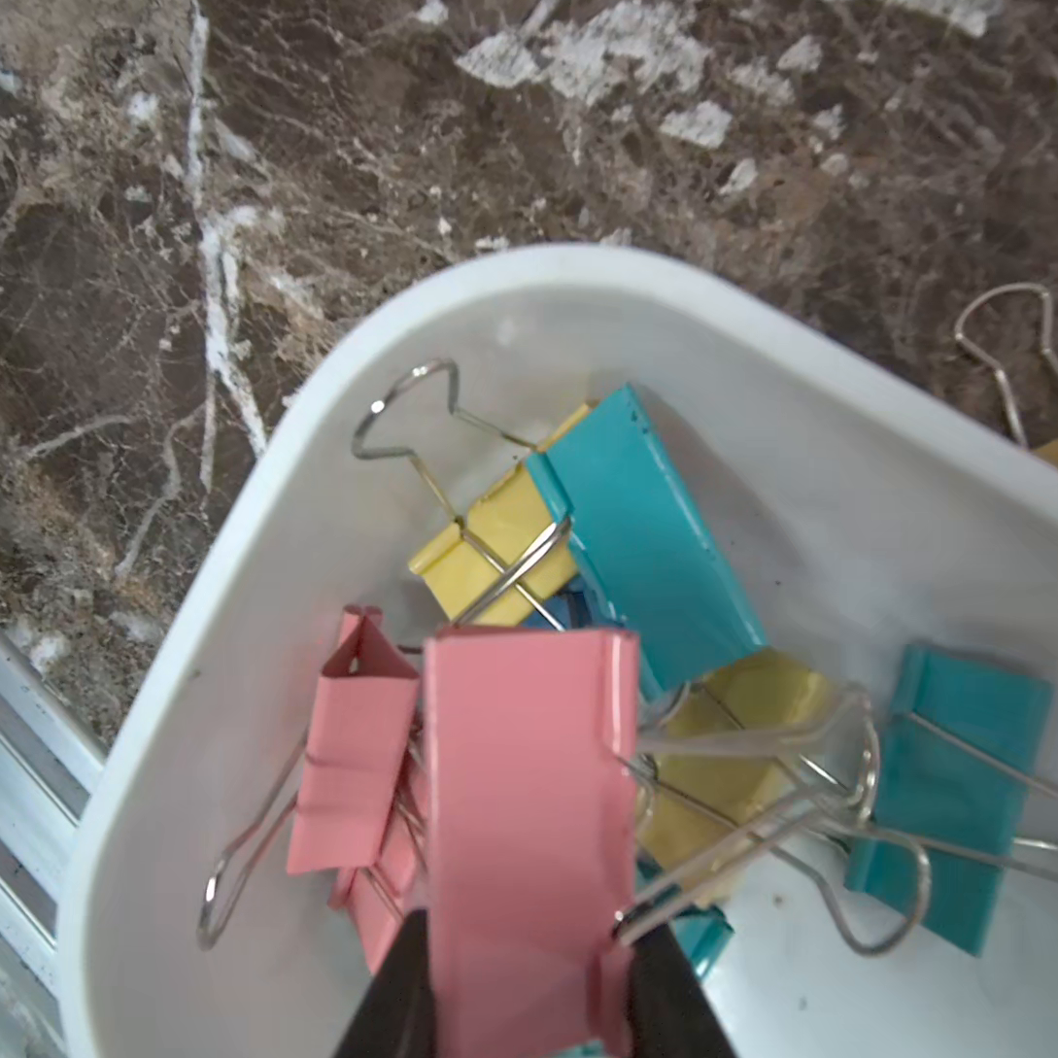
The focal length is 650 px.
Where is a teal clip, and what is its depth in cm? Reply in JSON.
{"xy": [655, 571], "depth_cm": 12.1}
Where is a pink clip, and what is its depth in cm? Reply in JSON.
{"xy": [531, 928], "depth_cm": 7.9}
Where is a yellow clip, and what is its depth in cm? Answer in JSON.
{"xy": [505, 519], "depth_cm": 13.7}
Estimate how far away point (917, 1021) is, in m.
0.14
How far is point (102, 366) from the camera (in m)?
0.18
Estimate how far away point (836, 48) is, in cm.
14.8
